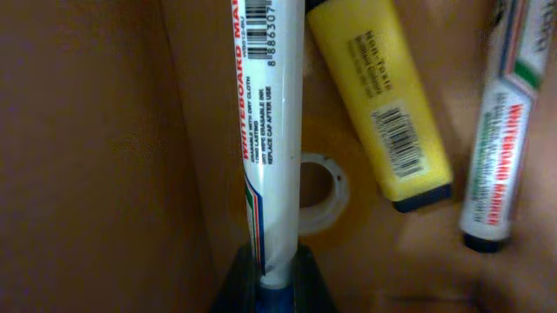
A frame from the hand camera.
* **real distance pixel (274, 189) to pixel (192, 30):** 0.08 meters.
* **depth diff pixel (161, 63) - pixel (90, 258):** 0.04 meters.
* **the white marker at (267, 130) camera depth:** 0.07 meters.
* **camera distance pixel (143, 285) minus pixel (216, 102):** -0.03 meters.
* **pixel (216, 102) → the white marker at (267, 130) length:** 0.06 meters.
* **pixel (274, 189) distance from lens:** 0.07 meters.
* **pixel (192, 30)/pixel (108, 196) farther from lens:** Pixel (192, 30).
